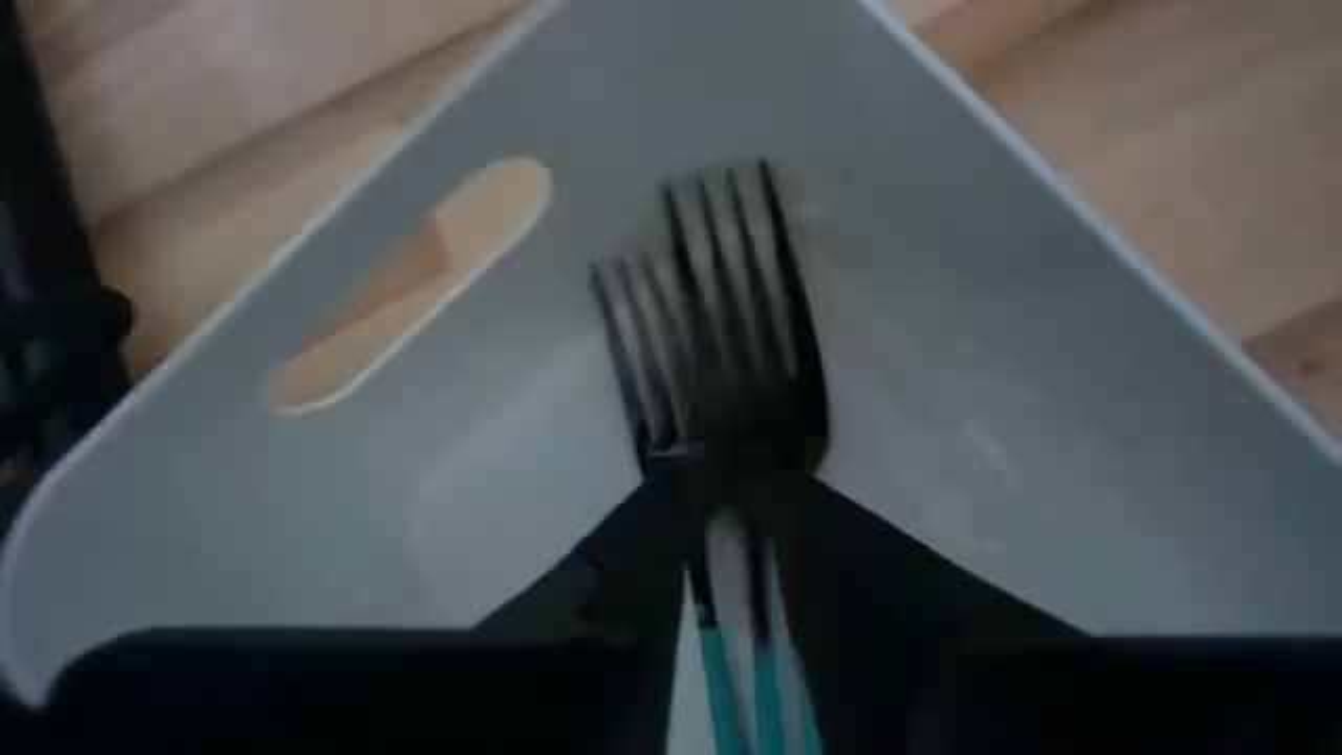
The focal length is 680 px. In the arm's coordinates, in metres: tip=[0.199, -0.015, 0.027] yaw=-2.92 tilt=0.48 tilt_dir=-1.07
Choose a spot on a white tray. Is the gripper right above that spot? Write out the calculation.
White tray: at (986, 315)
Going straight down, the gripper lands at: (747, 493)
Error right in the image ≈ 0.052 m
Error up in the image ≈ 0.038 m
Image right, in the arm's axes = (cos(yaw), sin(yaw)) = (cos(-2.92), sin(-2.92)) = (-0.976, -0.220)
Image up, in the arm's axes = (-sin(yaw), cos(yaw)) = (0.220, -0.976)
Move = error right · image right + error up · image up = 0.052 · (-0.976, -0.220) + 0.038 · (0.220, -0.976) = (-0.042, -0.049) m
New position = tip + move = (0.199, -0.015) + (-0.042, -0.049) = (0.157, -0.064) m
Distance to move = √((-0.042)² + (-0.049)²) = 0.065 m
Lined up (within 0.02 m)? 0.065 ≥ 0.02, so no
